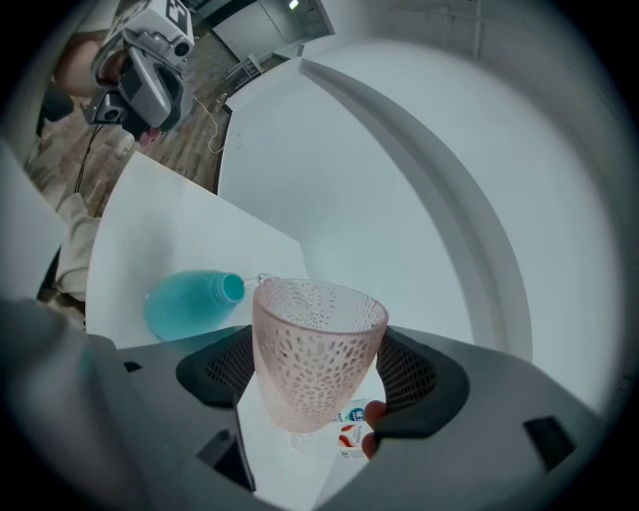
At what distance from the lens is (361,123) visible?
0.784 m

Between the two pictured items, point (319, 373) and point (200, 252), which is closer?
point (319, 373)

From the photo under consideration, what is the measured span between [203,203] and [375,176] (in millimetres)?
729

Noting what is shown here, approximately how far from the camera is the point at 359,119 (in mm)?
798

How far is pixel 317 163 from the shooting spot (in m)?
0.827

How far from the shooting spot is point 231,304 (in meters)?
0.111

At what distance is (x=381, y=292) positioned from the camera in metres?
0.557

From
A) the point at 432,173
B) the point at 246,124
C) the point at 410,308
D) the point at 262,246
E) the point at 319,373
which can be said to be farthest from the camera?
the point at 246,124

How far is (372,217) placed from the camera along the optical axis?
0.637m

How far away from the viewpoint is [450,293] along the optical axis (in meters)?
0.454

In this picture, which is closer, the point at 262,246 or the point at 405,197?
the point at 262,246

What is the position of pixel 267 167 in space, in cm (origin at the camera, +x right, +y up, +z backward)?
(-37.1, 64.4, -100.0)

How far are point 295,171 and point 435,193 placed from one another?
0.793 metres

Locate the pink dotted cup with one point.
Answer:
(318, 343)

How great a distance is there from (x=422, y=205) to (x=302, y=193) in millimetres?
618

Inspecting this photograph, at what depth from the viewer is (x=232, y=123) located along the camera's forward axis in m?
1.685

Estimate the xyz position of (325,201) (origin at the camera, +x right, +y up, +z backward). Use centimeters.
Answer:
(4.6, 26.9, -74.5)

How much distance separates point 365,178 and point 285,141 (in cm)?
77.1
